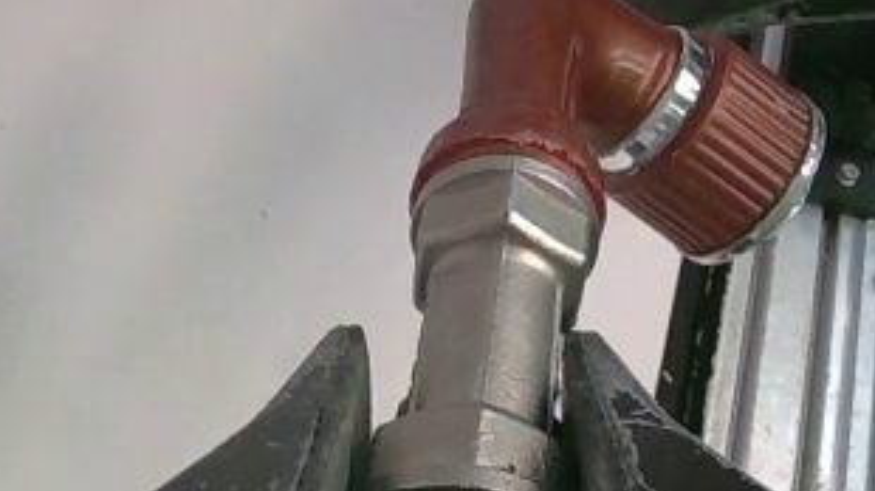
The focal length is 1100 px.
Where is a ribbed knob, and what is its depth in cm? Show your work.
Pixel: (735, 176)
Opposite edges: (675, 244), (776, 77)
Size in pixels = √((776 − 675)² + (244 − 77)²) = 195 px
Real size ≈ 3.5 cm
Depth = focal length × real size ÷ size in pixels = 1100 × 3.5 ÷ 195 = 19.7 cm
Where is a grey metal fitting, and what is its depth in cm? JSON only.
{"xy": [469, 419], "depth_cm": 11.5}
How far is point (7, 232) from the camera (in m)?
0.433
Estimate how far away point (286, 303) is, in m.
0.441
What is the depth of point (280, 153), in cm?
47.8
